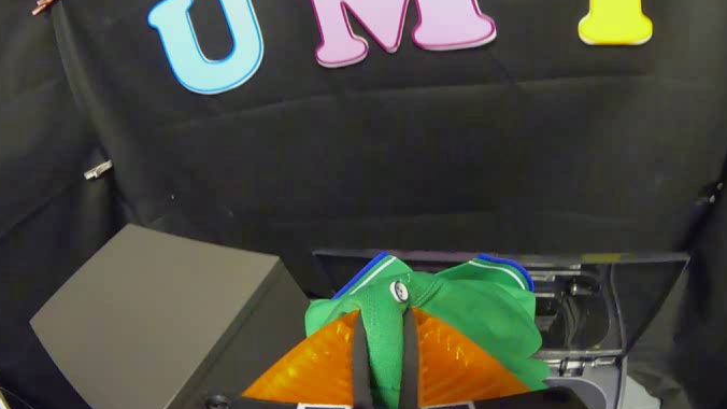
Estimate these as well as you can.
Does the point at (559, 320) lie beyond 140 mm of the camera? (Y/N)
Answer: Y
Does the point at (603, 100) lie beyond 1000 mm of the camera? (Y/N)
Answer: N
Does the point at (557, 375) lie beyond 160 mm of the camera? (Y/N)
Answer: Y
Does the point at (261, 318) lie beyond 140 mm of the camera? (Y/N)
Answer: Y
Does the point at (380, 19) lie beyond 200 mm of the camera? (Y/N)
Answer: Y
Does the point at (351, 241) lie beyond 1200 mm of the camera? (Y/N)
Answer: N
